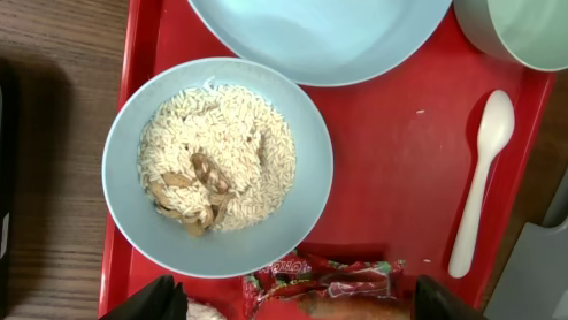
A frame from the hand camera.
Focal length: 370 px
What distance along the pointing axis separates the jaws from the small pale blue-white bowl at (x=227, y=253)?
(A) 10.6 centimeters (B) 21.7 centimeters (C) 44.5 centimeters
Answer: A
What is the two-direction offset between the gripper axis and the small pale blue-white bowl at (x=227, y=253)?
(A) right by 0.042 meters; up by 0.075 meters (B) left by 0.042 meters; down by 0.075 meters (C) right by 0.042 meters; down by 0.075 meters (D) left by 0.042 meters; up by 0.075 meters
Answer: B
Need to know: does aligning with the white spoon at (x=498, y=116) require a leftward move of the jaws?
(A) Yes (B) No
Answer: B
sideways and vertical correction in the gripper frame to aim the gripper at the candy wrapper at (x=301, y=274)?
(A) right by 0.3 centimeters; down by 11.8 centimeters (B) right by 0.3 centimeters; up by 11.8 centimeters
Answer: A
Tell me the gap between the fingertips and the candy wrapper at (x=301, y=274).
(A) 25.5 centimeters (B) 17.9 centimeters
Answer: B
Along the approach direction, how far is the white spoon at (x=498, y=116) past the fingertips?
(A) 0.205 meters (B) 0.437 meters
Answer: A
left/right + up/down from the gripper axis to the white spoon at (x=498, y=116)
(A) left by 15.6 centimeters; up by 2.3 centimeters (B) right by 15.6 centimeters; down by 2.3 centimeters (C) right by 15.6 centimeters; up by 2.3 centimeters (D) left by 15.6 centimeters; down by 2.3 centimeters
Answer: B
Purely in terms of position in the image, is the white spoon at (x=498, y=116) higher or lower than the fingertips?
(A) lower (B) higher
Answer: B
